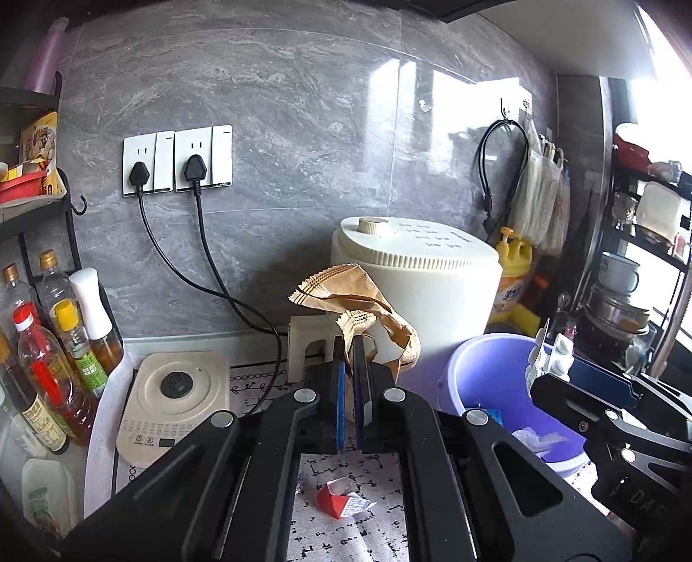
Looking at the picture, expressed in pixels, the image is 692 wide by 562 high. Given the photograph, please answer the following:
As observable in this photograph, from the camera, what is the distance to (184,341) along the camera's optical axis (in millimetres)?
400

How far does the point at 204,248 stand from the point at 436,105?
1.556 ft

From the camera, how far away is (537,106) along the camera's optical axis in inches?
18.79

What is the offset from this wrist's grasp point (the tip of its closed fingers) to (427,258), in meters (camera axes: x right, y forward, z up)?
(0.076, 0.107, 0.052)

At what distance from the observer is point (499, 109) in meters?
0.445

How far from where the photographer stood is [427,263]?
23.8 centimetres

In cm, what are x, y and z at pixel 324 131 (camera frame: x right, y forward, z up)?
(-3.2, 36.3, 22.4)

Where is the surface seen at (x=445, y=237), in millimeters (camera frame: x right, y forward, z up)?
(129, 325, 52)

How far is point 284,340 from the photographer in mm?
461

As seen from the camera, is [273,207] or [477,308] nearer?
[477,308]

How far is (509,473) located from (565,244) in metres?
0.784

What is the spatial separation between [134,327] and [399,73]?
25.61 inches

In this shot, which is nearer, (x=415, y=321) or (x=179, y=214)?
(x=415, y=321)

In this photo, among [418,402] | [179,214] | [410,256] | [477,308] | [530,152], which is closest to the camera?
[418,402]

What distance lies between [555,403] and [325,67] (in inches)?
18.45

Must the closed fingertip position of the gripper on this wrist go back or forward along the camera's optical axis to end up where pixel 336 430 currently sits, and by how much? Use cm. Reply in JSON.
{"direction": "back", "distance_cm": 6.3}

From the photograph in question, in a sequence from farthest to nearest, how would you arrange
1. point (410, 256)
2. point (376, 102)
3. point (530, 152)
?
1. point (530, 152)
2. point (376, 102)
3. point (410, 256)

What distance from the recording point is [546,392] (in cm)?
9.3

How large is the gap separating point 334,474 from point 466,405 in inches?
7.73

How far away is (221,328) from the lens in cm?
42.9

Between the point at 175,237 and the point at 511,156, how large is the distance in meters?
0.720

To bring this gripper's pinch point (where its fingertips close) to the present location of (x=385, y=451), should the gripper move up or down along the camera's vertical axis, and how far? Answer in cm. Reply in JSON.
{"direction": "down", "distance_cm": 1.7}

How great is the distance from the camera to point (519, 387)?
276mm

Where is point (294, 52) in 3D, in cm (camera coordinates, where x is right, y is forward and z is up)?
(-7.7, 29.1, 34.1)

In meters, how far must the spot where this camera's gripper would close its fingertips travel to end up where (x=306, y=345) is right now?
0.246

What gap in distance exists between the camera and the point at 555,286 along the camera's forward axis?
0.583 meters

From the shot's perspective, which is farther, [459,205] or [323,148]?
[459,205]
